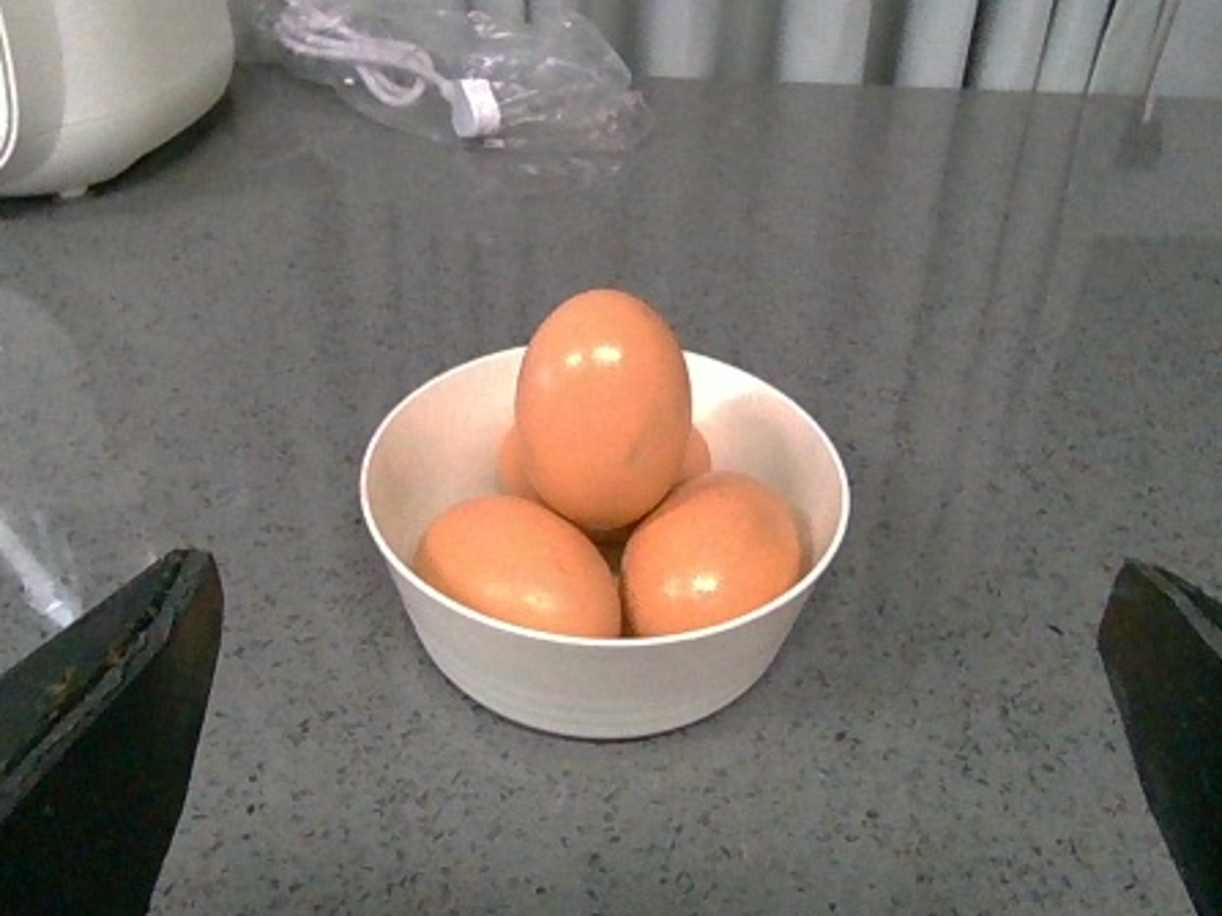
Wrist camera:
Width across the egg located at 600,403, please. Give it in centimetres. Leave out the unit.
4.2

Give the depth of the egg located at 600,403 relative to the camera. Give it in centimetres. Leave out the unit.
24.9

